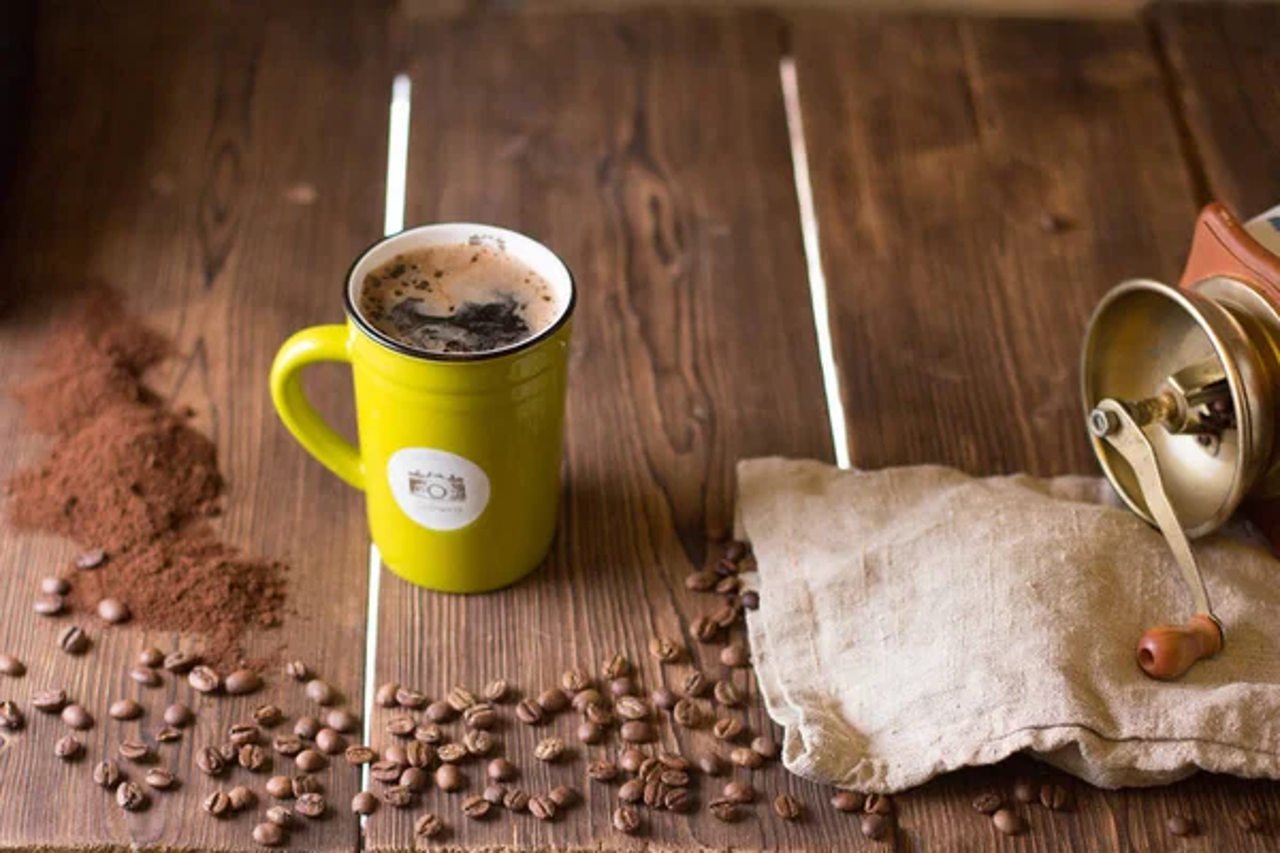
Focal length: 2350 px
real distance the yellow ceramic mug @ (446, 429) to the grinder crank handle @ (1204, 623) (mm)	278
camera proximity the surface at (114, 254) vs the mug handle @ (304, 410)	mug handle @ (304, 410)
the grinder crank handle @ (1204, 623) camera distance (mm)	841
the surface at (137, 269) or the yellow ceramic mug nearer camera	yellow ceramic mug
distance from camera to the surface at (205, 506) (mm)	914
